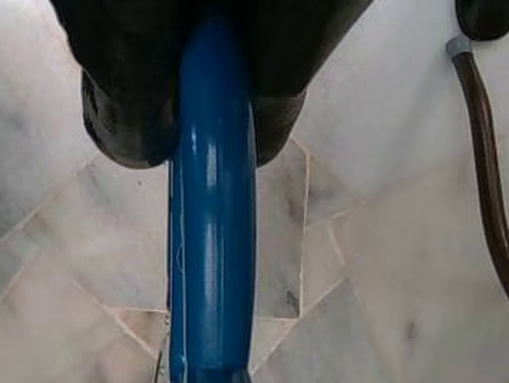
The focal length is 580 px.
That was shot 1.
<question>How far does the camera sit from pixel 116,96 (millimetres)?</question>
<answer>72</answer>
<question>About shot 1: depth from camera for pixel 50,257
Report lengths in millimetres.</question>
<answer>635</answer>
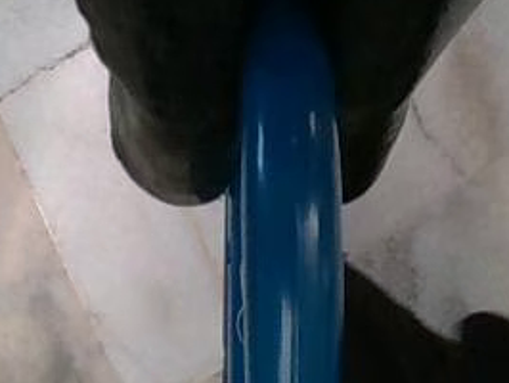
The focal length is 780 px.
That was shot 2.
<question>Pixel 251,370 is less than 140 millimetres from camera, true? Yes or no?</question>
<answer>yes</answer>
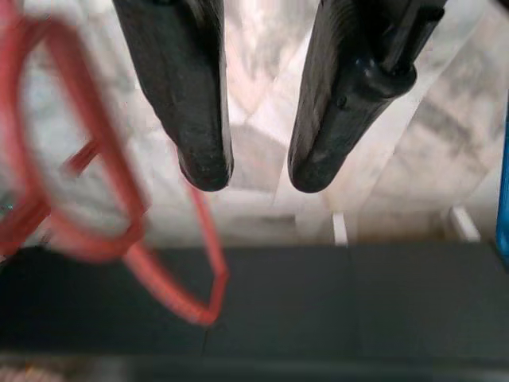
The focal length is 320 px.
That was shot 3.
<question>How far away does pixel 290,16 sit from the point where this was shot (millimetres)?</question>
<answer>691</answer>
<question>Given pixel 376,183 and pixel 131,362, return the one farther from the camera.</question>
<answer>pixel 376,183</answer>
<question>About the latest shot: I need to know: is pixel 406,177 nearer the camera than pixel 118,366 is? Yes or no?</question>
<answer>no</answer>
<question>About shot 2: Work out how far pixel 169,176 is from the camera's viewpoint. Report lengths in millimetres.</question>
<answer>89</answer>
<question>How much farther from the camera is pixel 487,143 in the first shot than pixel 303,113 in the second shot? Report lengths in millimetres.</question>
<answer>560</answer>
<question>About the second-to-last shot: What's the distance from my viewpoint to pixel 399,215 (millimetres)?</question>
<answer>659</answer>
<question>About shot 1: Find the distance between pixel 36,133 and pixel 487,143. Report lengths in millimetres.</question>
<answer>478</answer>
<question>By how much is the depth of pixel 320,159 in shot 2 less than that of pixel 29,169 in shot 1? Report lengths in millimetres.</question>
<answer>551</answer>
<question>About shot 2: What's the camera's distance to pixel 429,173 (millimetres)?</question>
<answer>660</answer>
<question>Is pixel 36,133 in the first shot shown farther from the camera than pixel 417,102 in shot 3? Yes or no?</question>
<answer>no</answer>
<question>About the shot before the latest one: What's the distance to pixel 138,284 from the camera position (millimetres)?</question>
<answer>687</answer>
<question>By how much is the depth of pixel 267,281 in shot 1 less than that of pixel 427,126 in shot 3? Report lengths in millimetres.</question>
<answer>208</answer>
